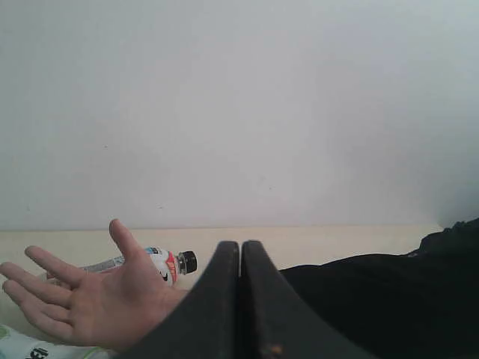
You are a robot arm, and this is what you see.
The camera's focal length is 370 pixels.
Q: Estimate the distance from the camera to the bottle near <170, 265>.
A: 49.7 cm
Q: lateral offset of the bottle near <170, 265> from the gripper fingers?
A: 8.7 cm to the left
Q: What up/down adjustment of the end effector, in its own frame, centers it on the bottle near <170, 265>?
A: 22.8 cm down
